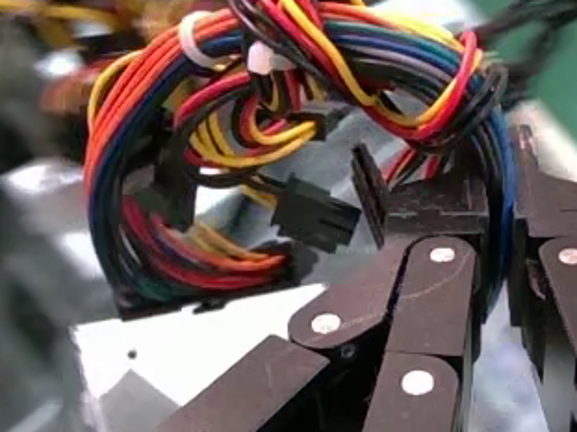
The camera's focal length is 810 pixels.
[request] Could you tell me how far apart pixel (501, 32) and pixel (446, 208) really are?
[reply] ~0.415 meters
[request] Can you tell how far pixel (308, 19) is from the camera?
[reply] ~0.136 meters
[request] Let me check the distance from pixel (256, 431) to pixel (468, 151).
[reply] ~0.067 meters
[request] Give me the depth of pixel (256, 431).
[reply] ~0.091 meters
[request] What's the camera depth reading for pixel (468, 151)?
[reply] ~0.138 meters
[request] please estimate depth for pixel (47, 8)
[reply] ~0.367 meters
